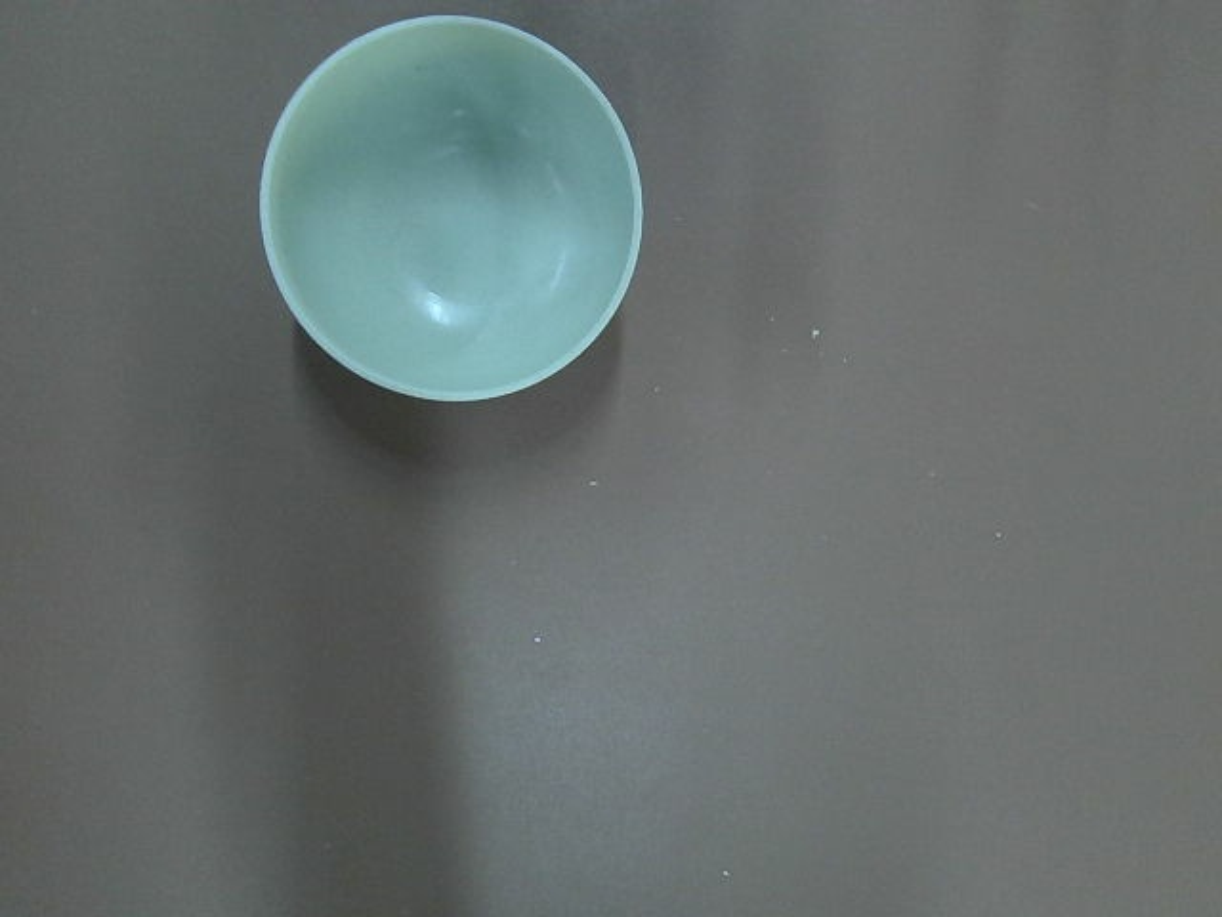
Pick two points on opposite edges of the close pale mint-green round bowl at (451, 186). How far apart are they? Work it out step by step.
Actual span ≈ 13.5 cm
Edge pixels: (260, 208), (640, 208)
Span in the image = 640 − 260 = 380 px
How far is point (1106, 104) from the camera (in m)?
0.384
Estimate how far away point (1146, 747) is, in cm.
40.4
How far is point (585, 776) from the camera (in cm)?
38.8
